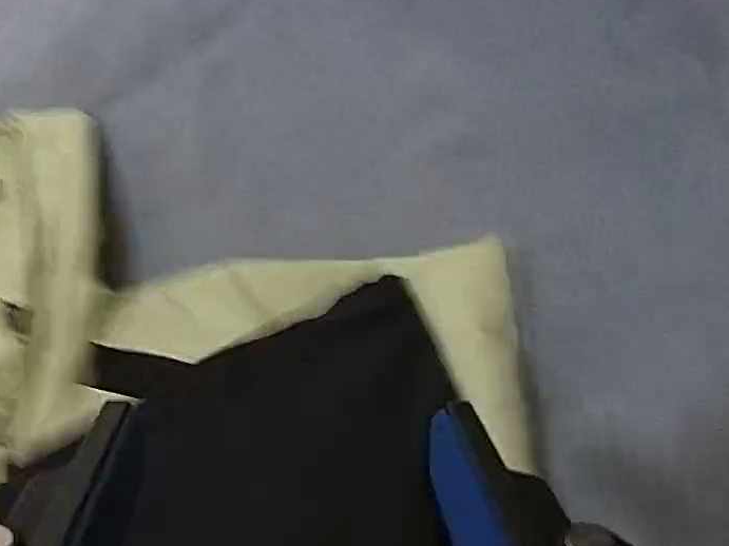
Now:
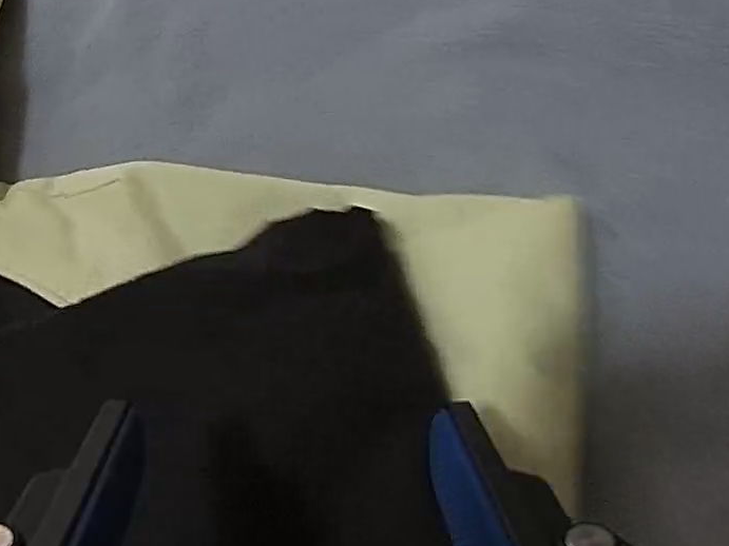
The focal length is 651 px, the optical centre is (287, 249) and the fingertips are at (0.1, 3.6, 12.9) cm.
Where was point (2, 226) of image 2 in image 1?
[135, 319]
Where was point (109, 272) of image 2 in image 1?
[223, 340]
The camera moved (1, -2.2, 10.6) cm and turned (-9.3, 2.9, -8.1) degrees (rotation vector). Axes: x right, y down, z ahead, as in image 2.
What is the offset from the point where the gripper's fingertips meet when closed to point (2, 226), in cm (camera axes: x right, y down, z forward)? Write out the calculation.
Match in image 1: (135, 319)
Lens distortion: too large to triangulate
Depth by eye ~ 23.3 cm
Right of the camera ~ -10.9 cm
Down from the camera ~ -0.9 cm
From the fingertips = (right, down, depth) - fingertips = (-10.9, -0.9, 23.3) - (0.1, 3.6, 12.9) = (-11.0, -4.5, 10.4) cm
Between the fingers? no
